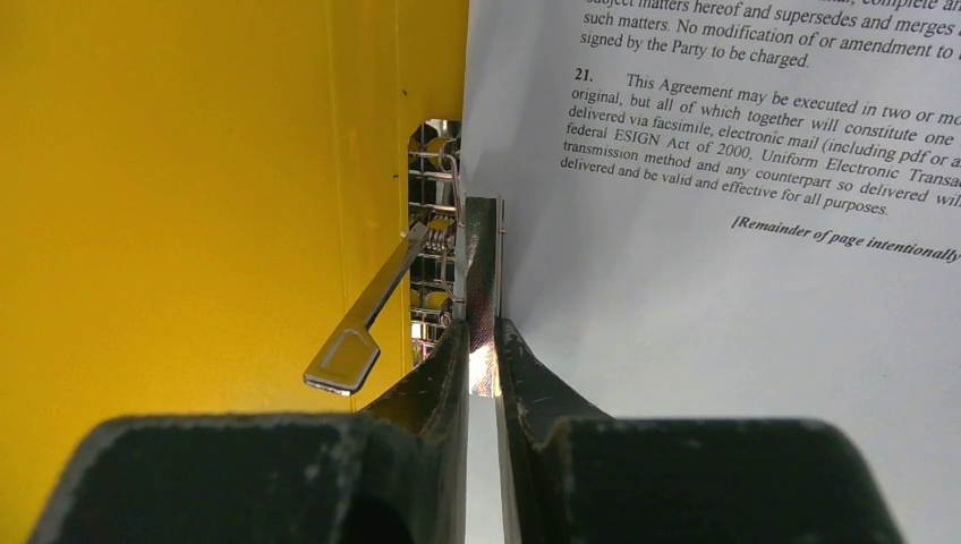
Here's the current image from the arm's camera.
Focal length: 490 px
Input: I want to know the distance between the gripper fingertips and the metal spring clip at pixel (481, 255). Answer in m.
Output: Around 0.024 m, I'd say.
